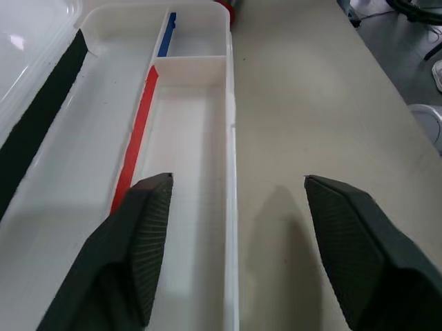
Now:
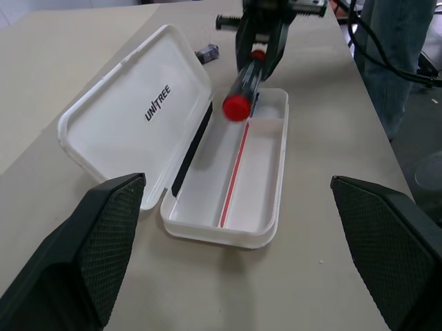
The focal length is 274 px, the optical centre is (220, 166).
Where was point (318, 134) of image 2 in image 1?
[289, 83]
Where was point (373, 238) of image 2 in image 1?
on the gripper
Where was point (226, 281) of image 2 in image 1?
out of view
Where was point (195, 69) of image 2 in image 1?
out of view
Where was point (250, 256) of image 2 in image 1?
out of view
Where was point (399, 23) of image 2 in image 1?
out of view
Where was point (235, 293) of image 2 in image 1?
out of view
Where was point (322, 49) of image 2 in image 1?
out of view
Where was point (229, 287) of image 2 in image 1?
out of view
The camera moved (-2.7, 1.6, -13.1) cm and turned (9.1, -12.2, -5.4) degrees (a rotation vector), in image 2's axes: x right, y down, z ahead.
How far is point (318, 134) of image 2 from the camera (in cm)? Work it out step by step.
Same point in image 1: (289, 83)
Lens distortion: small
With the camera's turn undone = (289, 83) rotated by (-9.1, 12.2, 5.4) degrees = (358, 134)
Shift in x = 358 - 318 = 40 px
Pixels from centre = 358 - 220 = 138 px
Depth = (focal length * move right - pixels from centre * move ahead) / shift = (274 * (-2.7) - 138 * (-13.1)) / 40 = (-739.8 - (-1807.8)) / 40 = 1068 / 40 = 26.7 cm
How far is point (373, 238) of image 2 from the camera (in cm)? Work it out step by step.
Same point in image 1: it moves with the camera, so can't triangulate
Estimated depth: about 7.6 cm
